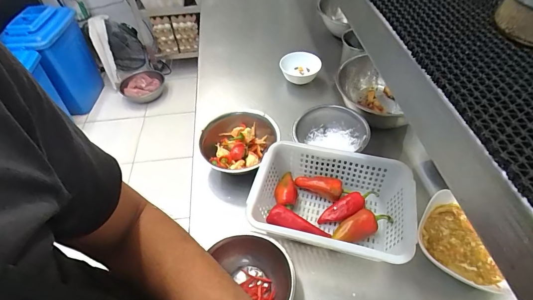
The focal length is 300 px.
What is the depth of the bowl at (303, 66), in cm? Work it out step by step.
Edge pixels: (279, 64), (322, 64)
True size ≈ 11.8 cm
Size in the image = 322 − 279 = 43 px
Distance = focal length × true size ÷ size in the image = 300 × 11.8 ÷ 43 = 82.3 cm
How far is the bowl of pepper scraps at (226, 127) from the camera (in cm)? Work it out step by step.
Edge pixels: (199, 139), (280, 139)
True size ≈ 17.6 cm
Size in the image = 280 − 199 = 81 px
Distance = focal length × true size ÷ size in the image = 300 × 17.6 ÷ 81 = 65.2 cm
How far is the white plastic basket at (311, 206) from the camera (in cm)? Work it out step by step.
Edge pixels: (251, 187), (417, 217)
True size ≈ 30.6 cm
Size in the image = √((417 − 251)² + (217 − 187)²) = 169 px
Distance = focal length × true size ÷ size in the image = 300 × 30.6 ÷ 169 = 54.3 cm
